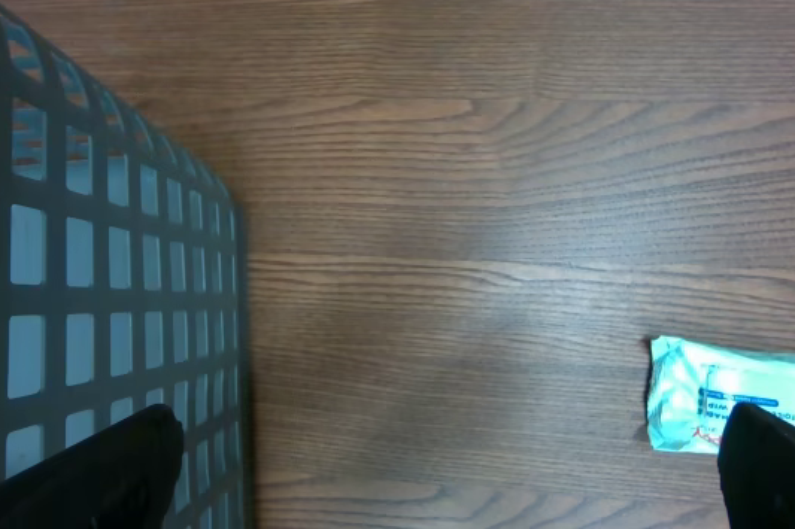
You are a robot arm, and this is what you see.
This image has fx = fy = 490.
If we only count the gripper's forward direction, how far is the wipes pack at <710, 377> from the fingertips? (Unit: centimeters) Close to 17.6 cm.
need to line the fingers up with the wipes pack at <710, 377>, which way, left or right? It's right for the wipes pack at <710, 377>.
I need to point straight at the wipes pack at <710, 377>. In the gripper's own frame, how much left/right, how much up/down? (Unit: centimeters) Move 17.8 cm to the right and 13.2 cm down.
